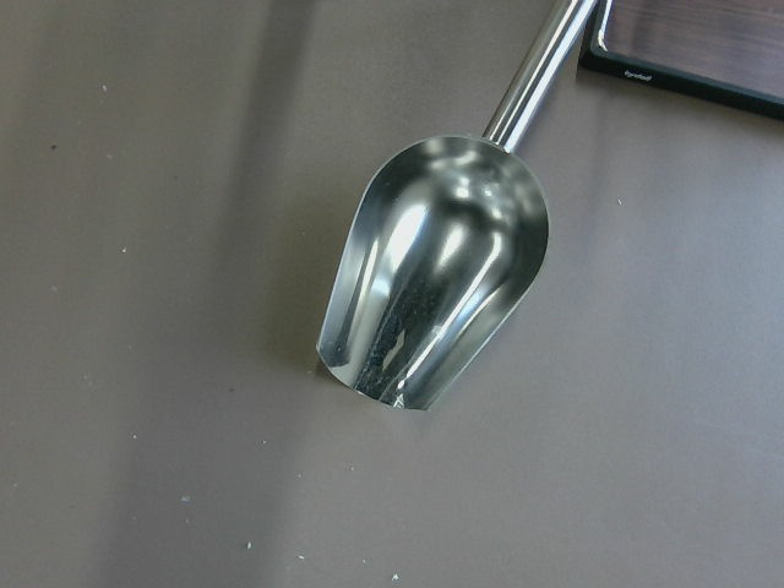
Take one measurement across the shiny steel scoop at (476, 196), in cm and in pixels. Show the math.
Physical size ≈ 8.5 cm
Edges: (387, 163), (547, 224)
Apparent size = √((547 - 387)² + (224 - 163)²) = 171 px
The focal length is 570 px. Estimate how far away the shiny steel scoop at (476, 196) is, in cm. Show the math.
Depth = focal length × physical size / apparent size = 570 × 8.5 / 171 = 28.3 cm
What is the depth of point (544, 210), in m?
0.280
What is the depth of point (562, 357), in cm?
32.2
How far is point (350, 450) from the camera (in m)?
0.312
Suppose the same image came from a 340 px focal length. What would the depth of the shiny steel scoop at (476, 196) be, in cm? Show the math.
Depth = focal length × physical size / apparent size = 340 × 8.5 / 171 = 16.9 cm
